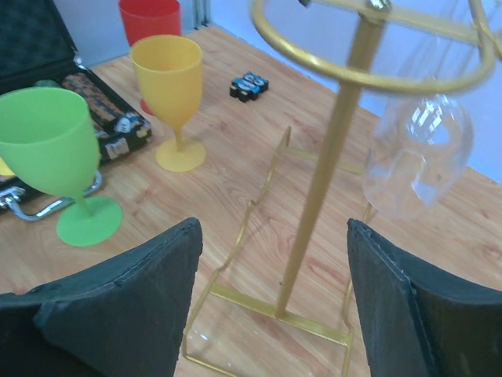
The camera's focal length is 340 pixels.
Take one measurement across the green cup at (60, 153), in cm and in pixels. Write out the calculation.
True span ≈ 18.2 cm
Edge pixels: (14, 91), (117, 228)
Span in the image = √((117 - 14)² + (228 - 91)²) = 171 px
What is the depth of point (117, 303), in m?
0.08
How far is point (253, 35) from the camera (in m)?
0.78
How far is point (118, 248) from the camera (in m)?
0.40
